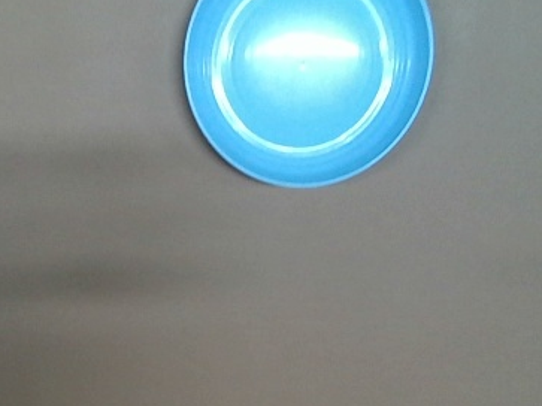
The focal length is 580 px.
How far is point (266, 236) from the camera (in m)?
0.524
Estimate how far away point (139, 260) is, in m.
0.532
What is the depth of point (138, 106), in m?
0.490
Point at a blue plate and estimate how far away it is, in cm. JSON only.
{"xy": [309, 41], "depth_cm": 46.8}
